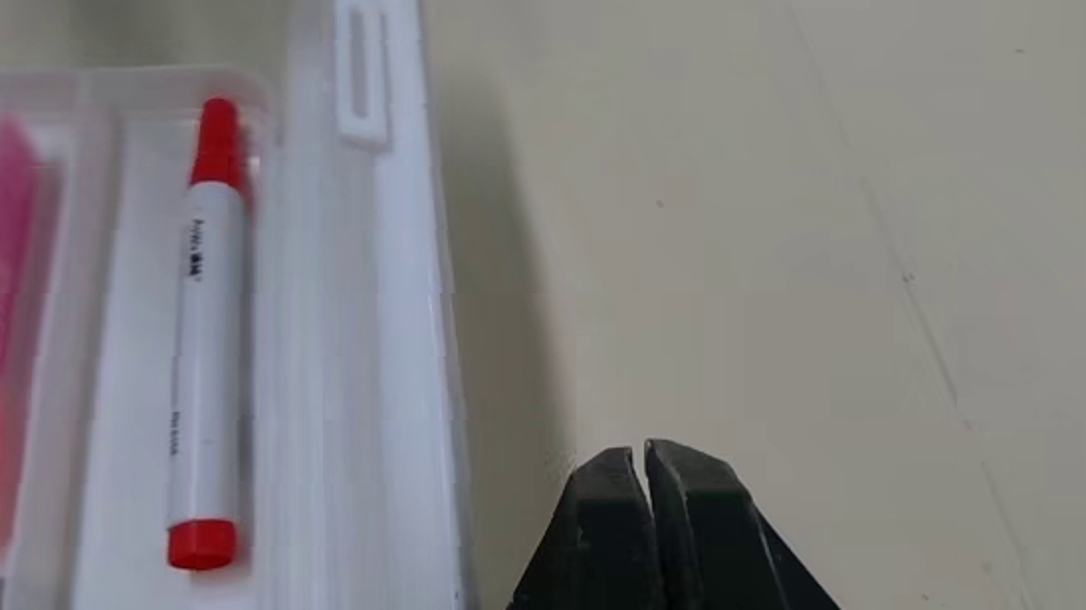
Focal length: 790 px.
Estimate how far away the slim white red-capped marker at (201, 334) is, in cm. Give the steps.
True size ≈ 1.4 cm
Endpoints: (177, 334), (242, 335)
Size in pixels = √((242 - 177)² + (335 - 334)²) = 65 px
Depth = focal length · true size / size in pixels = 790 · 1.4 / 65 = 17.0 cm
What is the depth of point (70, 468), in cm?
16.3
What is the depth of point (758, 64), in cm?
24.5
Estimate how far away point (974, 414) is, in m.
0.203
